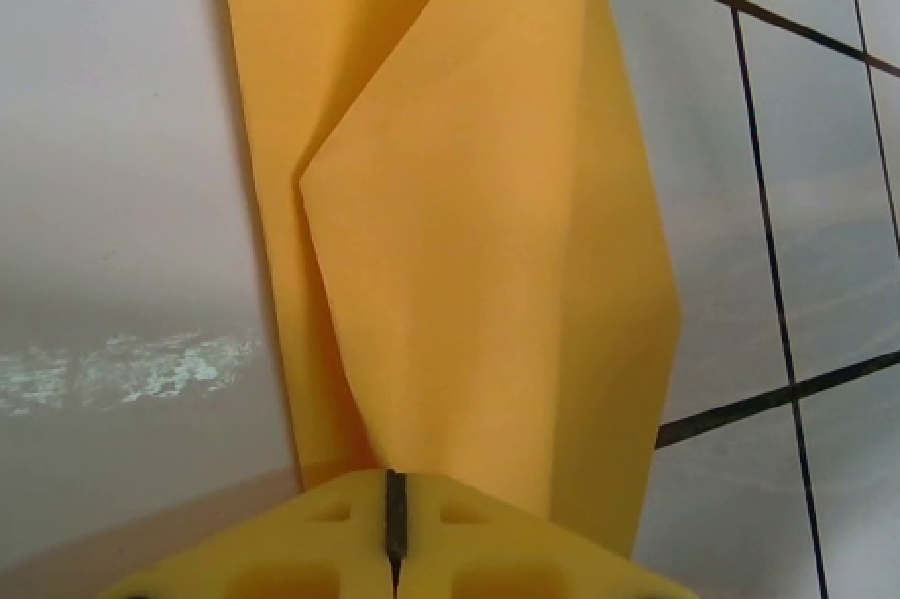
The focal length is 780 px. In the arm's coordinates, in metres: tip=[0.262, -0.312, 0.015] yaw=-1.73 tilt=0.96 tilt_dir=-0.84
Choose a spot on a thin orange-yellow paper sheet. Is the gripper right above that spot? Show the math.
Thin orange-yellow paper sheet: at (474, 289)
Where the gripper would land: (353, 507)
Offset right in the picture ~ 0.011 m
Offset up in the picture ~ 0.028 m
Picture right, in the arm's axes = (cos(yaw), sin(yaw)) = (cos(-1.73), sin(-1.73)) = (-0.159, -0.987)
Picture up, in the arm's axes = (-sin(yaw), cos(yaw)) = (0.987, -0.159)
Move = offset right * picture right + offset up * picture up = 0.011 * (-0.159, -0.987) + 0.028 * (0.987, -0.159) = (0.026, -0.015) m
Goal = tip + move = (0.262, -0.312) + (0.026, -0.015) = (0.288, -0.327) m
Distance to move = sqrt(0.026**2 + (-0.015)**2) = 0.030 m
Lined up (within 0.02 m)? 0.030 >= 0.02, so no
